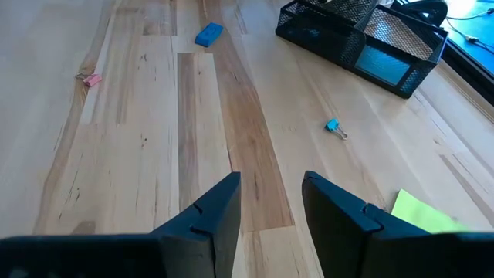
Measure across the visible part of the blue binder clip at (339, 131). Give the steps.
True size: about 2.5 cm
Edges: (329, 121), (346, 138)
Size in pixels = sqrt((346 - 329)^2 + (138 - 121)^2) = 24 px
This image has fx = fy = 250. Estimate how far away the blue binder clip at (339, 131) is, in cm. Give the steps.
Depth = focal length * true size / size in pixels = 250 * 2.5 / 24 = 26.0 cm
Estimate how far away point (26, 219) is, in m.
0.172
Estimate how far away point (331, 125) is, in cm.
26.4
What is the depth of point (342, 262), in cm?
7.2
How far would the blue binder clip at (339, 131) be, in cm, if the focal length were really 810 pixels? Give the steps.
Depth = focal length * true size / size in pixels = 810 * 2.5 / 24 = 84.4 cm
